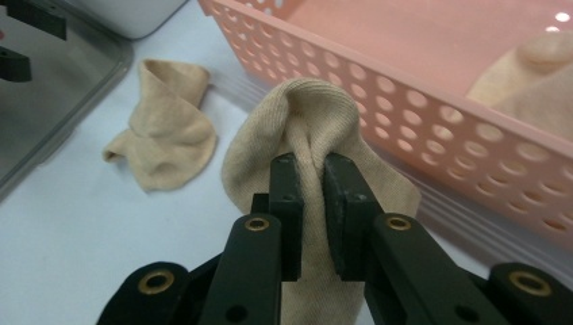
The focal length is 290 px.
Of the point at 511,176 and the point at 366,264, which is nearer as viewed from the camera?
the point at 366,264

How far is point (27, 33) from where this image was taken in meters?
0.35

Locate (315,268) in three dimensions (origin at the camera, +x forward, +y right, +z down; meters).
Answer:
(0.097, 0.010, 0.035)

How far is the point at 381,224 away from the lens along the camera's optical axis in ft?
0.23

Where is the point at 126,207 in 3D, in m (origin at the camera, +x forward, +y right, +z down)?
(0.221, -0.121, 0.034)

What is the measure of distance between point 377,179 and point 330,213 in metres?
0.05

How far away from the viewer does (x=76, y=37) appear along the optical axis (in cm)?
32.3

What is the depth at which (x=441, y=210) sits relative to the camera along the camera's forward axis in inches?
6.68

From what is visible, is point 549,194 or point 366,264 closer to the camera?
point 366,264

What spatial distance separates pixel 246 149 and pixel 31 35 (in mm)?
399

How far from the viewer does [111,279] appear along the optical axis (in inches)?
7.88

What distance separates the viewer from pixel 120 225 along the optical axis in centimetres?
21.6

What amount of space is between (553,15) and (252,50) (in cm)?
21.0

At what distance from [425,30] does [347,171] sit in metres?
0.19

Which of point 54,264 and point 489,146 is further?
point 54,264

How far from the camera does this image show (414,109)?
133 millimetres

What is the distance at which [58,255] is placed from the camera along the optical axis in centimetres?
21.8
